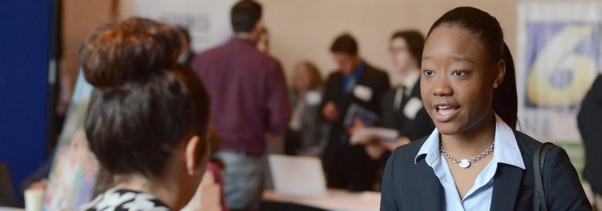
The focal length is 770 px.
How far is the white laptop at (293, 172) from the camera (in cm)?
410.2
